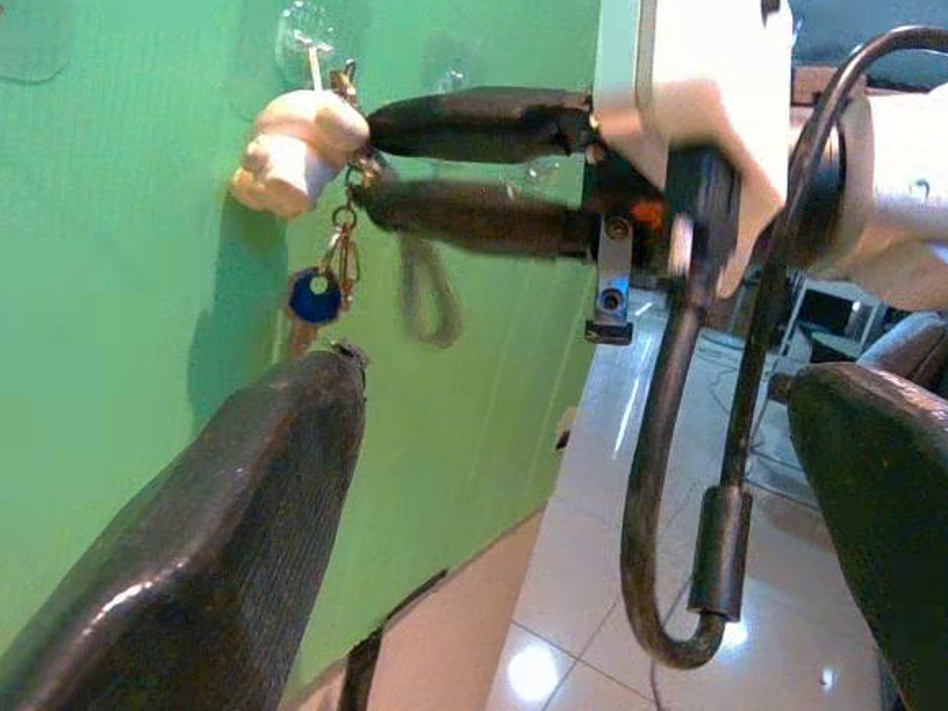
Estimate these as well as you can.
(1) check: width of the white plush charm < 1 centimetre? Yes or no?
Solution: no
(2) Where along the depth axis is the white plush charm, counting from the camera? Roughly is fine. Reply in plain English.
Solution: That's 20 centimetres.
